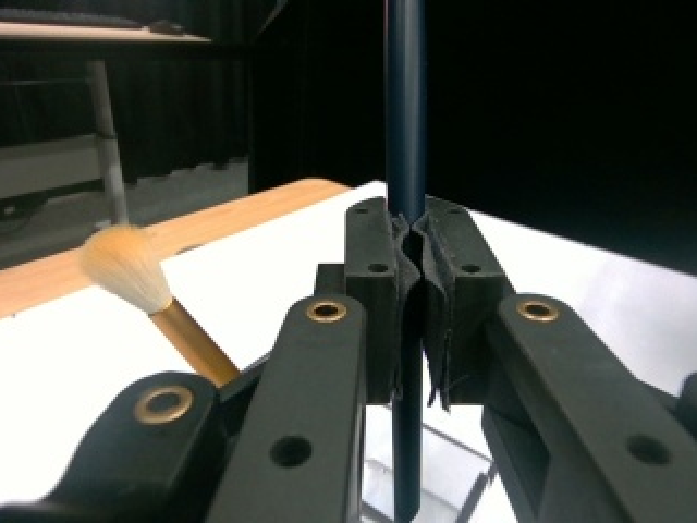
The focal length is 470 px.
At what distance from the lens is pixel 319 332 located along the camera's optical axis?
7.0 cm

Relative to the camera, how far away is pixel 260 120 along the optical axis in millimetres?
1405

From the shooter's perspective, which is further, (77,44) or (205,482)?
(77,44)

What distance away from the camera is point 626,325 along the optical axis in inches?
13.52

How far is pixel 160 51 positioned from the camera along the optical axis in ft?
3.90

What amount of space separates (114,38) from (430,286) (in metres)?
1.28

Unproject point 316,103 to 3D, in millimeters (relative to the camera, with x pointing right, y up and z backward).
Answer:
(-81, 412, -1237)

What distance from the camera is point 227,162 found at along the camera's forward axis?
2.60 m

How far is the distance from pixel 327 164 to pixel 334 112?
139 millimetres

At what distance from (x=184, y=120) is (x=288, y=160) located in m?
1.19

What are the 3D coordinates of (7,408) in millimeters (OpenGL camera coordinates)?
(-162, -70, -231)

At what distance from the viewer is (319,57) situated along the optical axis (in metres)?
1.19

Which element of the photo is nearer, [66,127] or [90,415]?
[90,415]

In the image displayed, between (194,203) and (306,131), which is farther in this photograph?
(194,203)

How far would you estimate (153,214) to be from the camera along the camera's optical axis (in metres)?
2.02

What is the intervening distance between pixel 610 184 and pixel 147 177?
6.865ft

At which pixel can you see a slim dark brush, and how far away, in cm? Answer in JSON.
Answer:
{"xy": [406, 131], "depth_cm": 8.6}

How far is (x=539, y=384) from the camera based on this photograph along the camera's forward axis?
0.06 m
